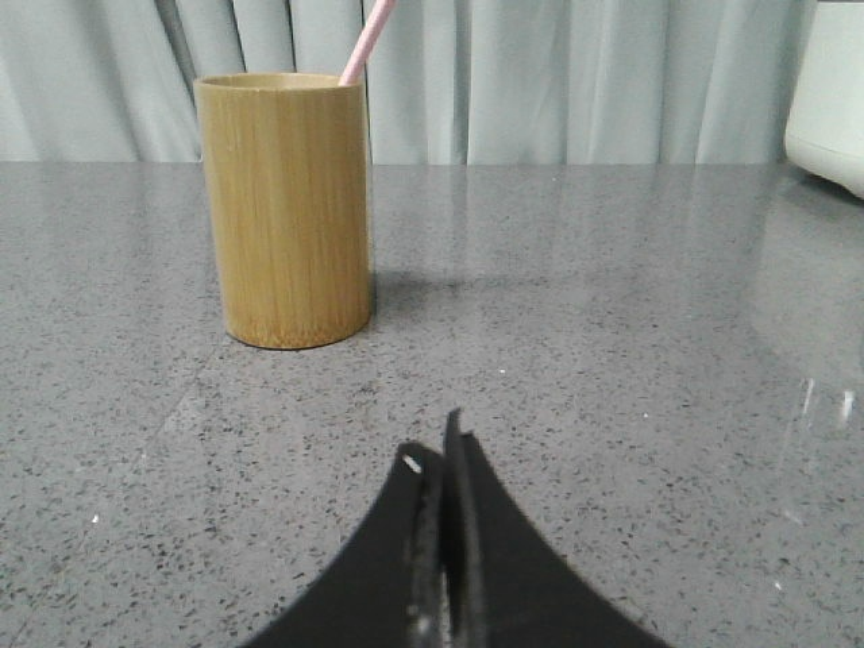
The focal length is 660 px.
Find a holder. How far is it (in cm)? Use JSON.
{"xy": [286, 211], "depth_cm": 31.6}
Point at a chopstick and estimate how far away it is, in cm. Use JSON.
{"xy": [366, 41], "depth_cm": 32.4}
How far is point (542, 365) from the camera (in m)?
0.33
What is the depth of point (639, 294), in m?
0.41
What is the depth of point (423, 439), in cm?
27.6
